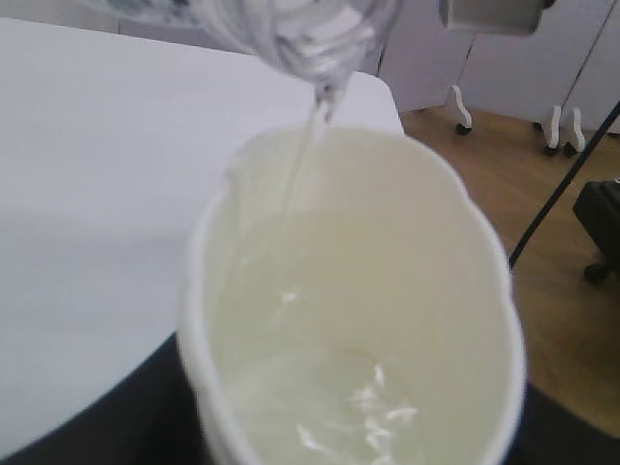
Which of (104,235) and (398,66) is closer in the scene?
(104,235)

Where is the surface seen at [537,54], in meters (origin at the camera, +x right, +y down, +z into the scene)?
(0.777, -0.609, 1.804)

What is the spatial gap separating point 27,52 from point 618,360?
124.4 cm

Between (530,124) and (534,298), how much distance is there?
0.970 m

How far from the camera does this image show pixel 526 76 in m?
1.860

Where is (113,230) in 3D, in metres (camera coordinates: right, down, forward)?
(-0.108, -0.001, 0.292)

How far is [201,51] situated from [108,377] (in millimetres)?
342

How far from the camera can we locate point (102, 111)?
38.0cm

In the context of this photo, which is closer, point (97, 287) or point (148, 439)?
point (148, 439)

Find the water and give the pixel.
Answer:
[304,152]

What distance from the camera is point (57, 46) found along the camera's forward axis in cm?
43.9

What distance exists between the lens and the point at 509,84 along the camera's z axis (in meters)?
1.872

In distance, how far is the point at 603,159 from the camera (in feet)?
6.099

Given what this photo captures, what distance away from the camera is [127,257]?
0.279 metres

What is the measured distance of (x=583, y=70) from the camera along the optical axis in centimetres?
186.3

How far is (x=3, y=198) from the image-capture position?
11.68 inches

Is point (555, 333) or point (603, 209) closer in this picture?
point (603, 209)

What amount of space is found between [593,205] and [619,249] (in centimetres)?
3.2
